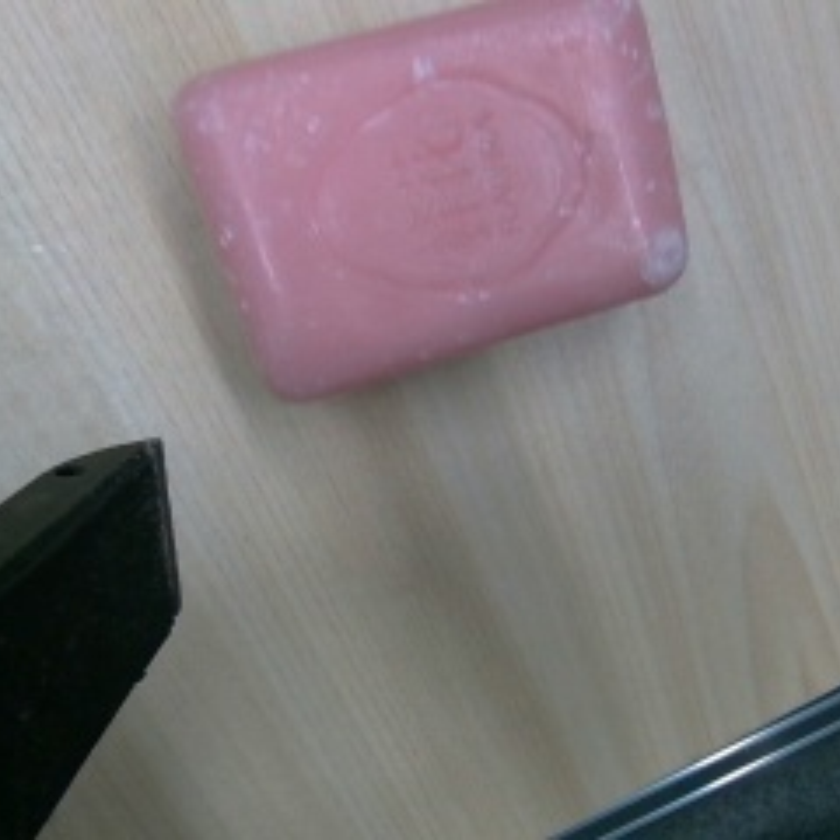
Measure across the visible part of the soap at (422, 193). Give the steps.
Physical span: about 7.3 cm
Opposite edges: (217, 245), (665, 133)
Span in the image = sqrt((665 - 217)^2 + (245 - 133)^2) = 462 px
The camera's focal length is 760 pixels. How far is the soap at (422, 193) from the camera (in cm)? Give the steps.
Depth = focal length * physical span / span in the image = 760 * 7.3 / 462 = 12.0 cm
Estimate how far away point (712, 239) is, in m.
0.158
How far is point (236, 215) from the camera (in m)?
0.114
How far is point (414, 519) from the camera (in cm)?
15.9
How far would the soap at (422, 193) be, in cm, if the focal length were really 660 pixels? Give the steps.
Depth = focal length * physical span / span in the image = 660 * 7.3 / 462 = 10.4 cm
